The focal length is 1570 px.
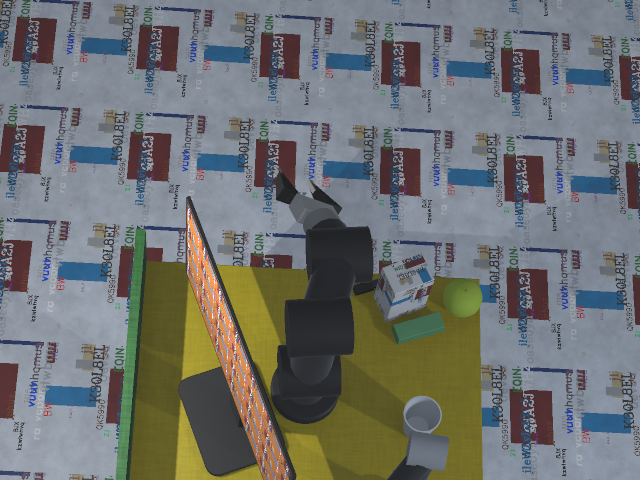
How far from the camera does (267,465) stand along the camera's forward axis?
115.22 inches

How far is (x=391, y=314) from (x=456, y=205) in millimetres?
1165

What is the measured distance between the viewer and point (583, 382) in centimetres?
424.6

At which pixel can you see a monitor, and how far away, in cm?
(211, 388), 325.6 cm

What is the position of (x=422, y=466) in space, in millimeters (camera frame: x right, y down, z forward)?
(182, 403, 2800)

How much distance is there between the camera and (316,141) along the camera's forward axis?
4484 millimetres

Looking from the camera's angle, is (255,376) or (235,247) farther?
(235,247)

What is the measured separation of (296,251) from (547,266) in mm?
701

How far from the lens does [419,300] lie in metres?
3.317

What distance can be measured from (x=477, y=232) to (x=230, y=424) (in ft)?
4.569

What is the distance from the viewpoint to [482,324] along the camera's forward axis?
4.292 m

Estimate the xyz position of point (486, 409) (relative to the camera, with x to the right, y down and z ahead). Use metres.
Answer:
(0.444, 0.452, 4.192)

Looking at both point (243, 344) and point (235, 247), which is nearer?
point (243, 344)

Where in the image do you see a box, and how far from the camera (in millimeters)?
(403,287), 3222 millimeters

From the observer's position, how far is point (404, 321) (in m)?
3.332

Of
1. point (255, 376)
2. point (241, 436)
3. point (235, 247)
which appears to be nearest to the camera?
point (255, 376)

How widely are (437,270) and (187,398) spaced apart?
4.199 feet

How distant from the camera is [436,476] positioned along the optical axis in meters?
3.227

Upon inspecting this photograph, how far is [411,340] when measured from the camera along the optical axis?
131.60 inches
